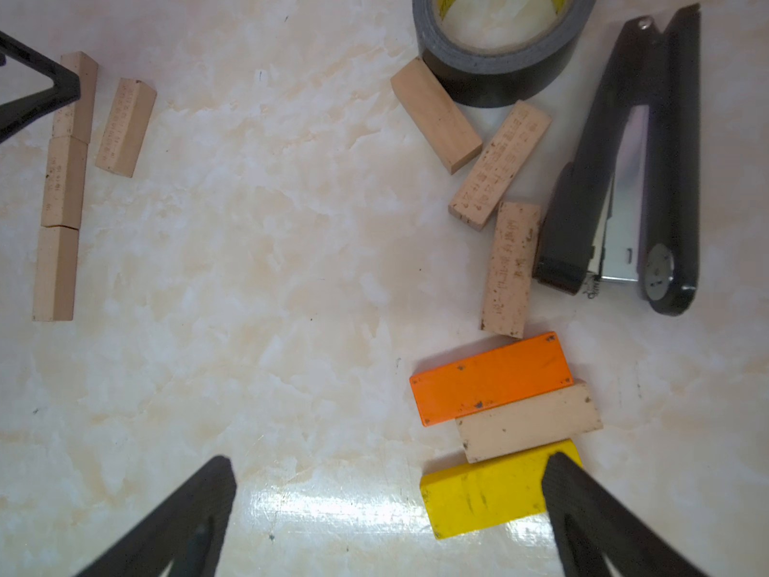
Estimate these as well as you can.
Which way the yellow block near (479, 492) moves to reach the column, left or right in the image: left.
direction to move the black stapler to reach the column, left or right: left
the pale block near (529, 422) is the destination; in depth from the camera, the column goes closer
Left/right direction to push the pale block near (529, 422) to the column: left.
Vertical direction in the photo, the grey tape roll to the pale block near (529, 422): down.
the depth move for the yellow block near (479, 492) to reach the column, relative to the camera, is farther
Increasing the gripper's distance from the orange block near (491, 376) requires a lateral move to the left.
